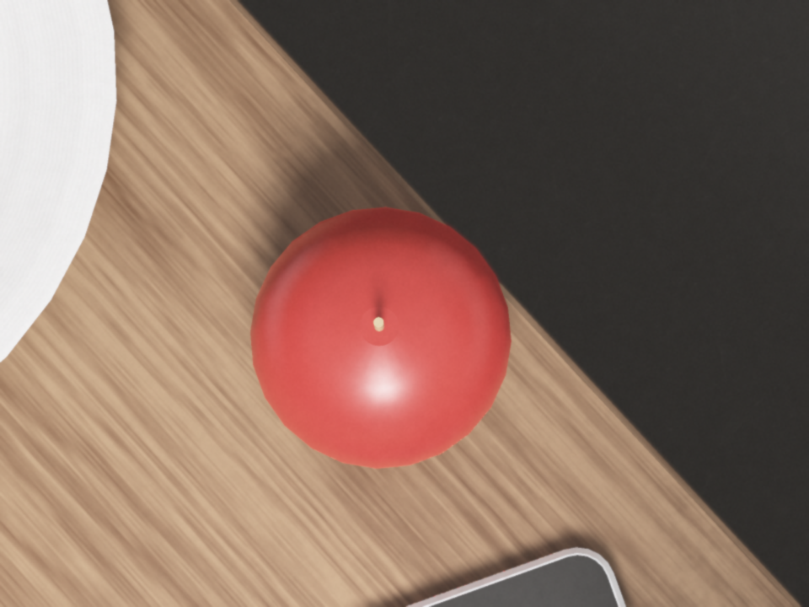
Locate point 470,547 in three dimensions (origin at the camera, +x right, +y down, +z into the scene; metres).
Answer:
(0.019, 0.069, 0.614)

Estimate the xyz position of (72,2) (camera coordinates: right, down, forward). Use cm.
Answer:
(-9.4, -8.5, 61.1)

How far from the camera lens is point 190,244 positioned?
0.624 meters

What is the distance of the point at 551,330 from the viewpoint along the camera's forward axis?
153.0 centimetres

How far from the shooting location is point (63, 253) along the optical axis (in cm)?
60.0

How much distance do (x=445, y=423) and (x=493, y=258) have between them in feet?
3.189

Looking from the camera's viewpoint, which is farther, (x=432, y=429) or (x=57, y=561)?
(x=57, y=561)

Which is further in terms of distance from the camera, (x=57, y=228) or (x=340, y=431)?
(x=57, y=228)

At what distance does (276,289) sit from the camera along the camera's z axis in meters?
0.571

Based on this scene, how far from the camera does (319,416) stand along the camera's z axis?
56.5cm

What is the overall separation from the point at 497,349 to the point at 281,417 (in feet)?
0.198

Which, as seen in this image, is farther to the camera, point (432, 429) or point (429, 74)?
point (429, 74)

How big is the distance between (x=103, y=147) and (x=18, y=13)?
0.050 metres

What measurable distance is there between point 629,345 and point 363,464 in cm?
96.5

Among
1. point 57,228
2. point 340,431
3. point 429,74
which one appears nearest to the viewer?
point 340,431

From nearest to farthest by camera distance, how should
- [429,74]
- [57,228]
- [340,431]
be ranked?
[340,431] < [57,228] < [429,74]

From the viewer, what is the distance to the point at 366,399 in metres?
0.558

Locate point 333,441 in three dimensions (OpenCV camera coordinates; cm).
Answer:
(-1.9, 3.6, 57.0)

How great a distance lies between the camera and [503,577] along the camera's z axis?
60.6 cm

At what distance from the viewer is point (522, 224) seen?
1.538m

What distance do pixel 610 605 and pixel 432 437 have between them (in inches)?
3.08

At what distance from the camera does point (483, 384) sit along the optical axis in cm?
57.0

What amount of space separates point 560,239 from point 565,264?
0.018 m
